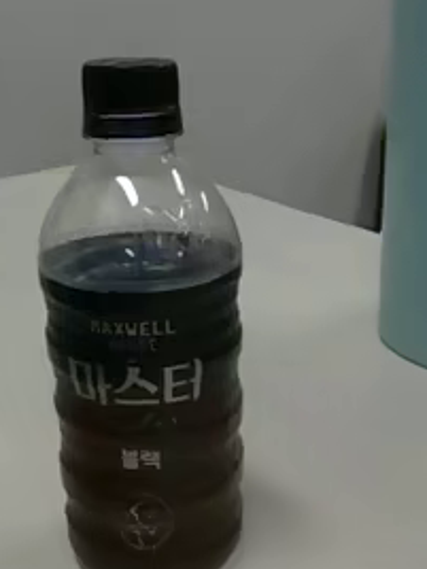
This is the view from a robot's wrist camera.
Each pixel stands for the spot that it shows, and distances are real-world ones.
**Question:** Please give distance of the spot at (372, 249) from the spot at (81, 361). Answer in a sentence.
**Answer:** I'd say 0.463 metres.

**Question:** Tell me the distance from the viewpoint to the bottle at (143, 351). Tell me briefly.
**Answer:** 0.261 metres from the camera.

**Question:** Please determine whether the spot at (338, 455) is closer to the camera than the spot at (296, 85).
**Answer:** Yes.

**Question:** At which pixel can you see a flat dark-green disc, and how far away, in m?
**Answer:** I don't see any flat dark-green disc in this image.

